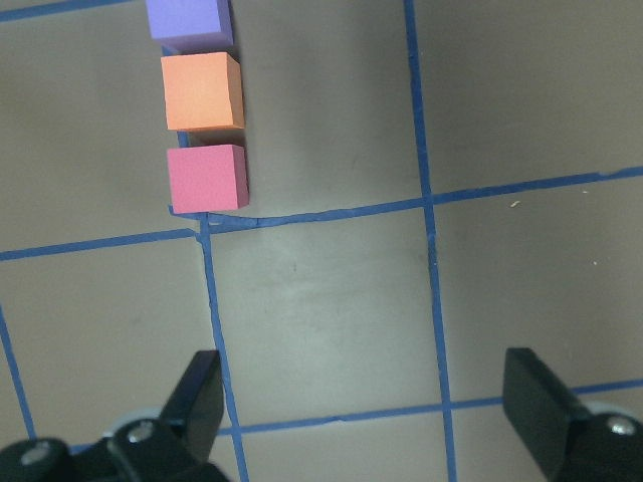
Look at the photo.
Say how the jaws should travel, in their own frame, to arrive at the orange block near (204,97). 12.8 cm left, 10.8 cm up and 27.8 cm forward.
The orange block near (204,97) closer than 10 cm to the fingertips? No.
